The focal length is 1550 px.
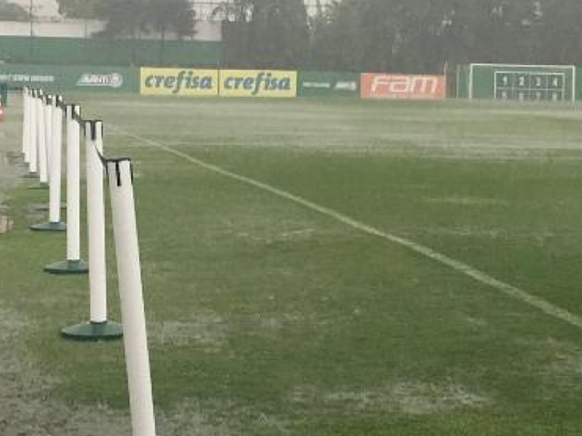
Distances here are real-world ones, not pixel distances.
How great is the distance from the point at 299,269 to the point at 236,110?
41.3 metres

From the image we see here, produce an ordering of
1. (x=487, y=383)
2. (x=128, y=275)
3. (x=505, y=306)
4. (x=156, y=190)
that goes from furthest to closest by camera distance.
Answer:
(x=156, y=190)
(x=505, y=306)
(x=487, y=383)
(x=128, y=275)

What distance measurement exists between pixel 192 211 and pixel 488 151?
13.2 m

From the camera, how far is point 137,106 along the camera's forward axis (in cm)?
5439

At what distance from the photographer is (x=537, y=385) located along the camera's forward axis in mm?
7064

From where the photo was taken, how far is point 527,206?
16405 mm

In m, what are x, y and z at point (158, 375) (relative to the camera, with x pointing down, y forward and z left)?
(0.74, 7.32, 0.63)

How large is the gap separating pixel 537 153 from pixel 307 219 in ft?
43.6

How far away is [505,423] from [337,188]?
487 inches

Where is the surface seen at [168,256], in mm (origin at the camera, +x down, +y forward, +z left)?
(294, 11849, 936)

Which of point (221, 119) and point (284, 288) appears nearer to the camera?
point (284, 288)

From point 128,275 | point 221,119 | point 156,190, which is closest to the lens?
point 128,275

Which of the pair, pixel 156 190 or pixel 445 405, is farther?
pixel 156 190

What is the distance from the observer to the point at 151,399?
6033mm

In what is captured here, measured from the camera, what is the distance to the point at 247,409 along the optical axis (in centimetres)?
658

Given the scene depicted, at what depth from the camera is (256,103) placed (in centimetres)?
6457

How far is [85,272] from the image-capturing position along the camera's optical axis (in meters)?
10.9

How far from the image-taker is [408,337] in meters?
8.32

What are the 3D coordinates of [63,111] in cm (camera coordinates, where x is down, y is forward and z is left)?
(-116, 1674, 245)

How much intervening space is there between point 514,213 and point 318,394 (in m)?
9.00

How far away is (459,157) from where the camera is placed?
25.6 metres

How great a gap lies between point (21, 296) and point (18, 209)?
5.98 m

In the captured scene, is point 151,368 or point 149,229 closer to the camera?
point 151,368
